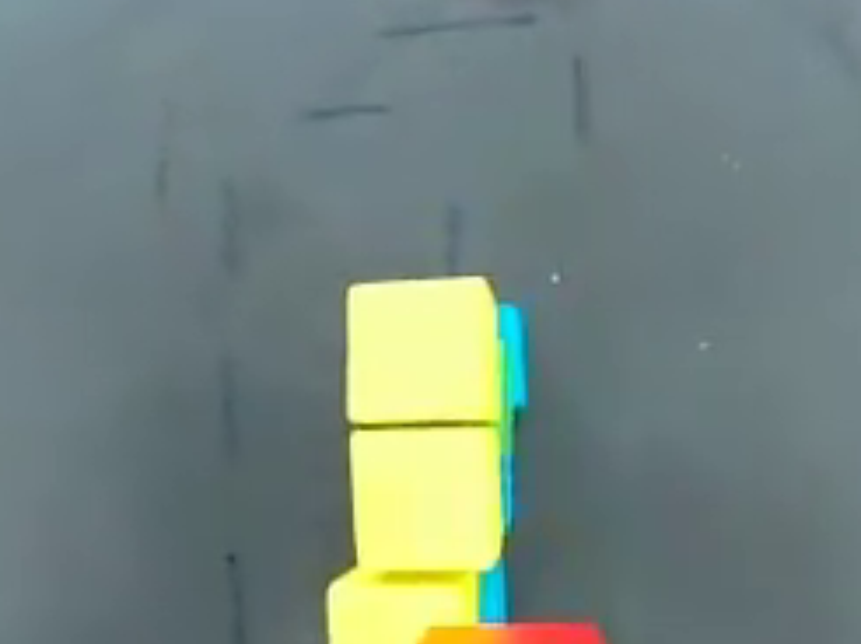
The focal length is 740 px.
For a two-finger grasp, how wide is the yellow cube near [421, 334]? 1.3 inches.
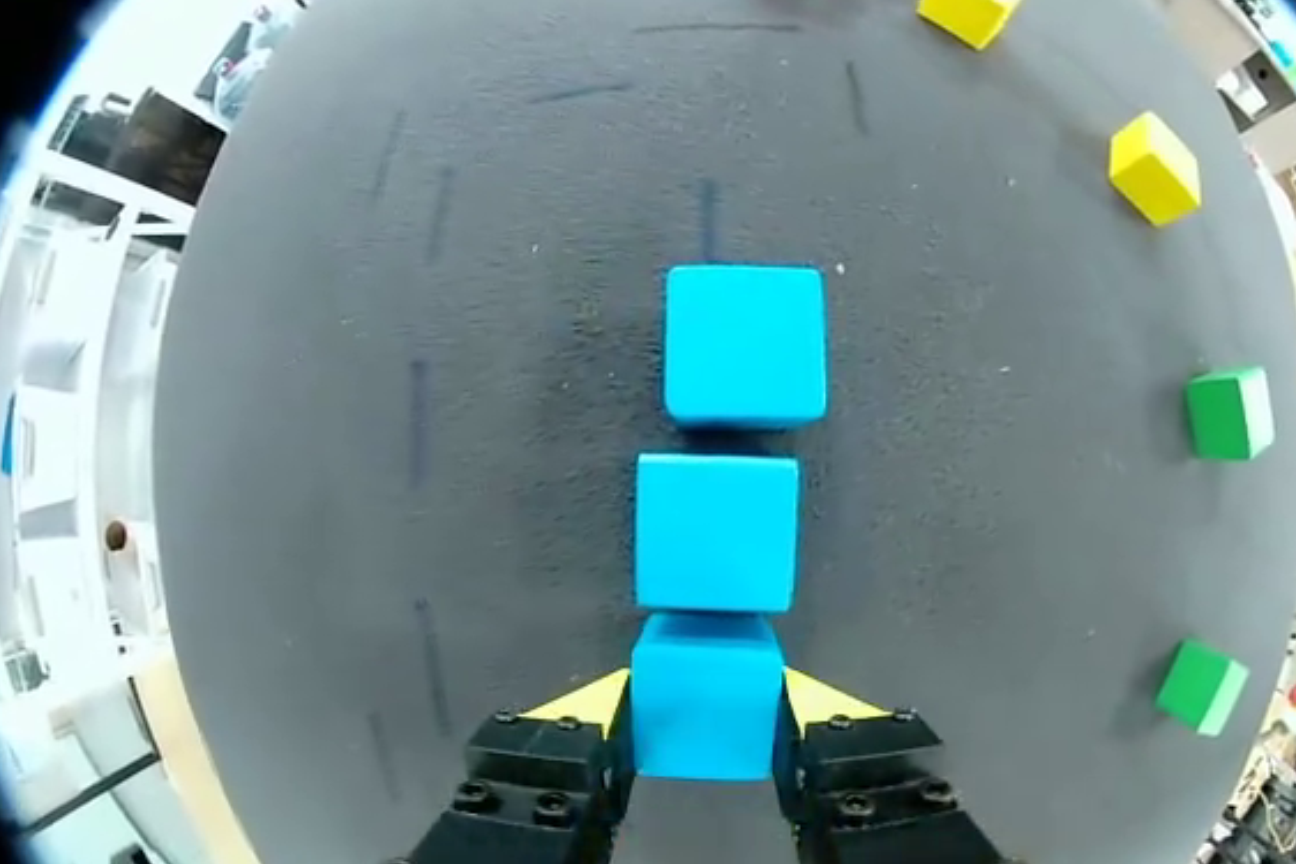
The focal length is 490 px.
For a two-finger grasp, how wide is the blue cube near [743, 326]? 1.2 inches.
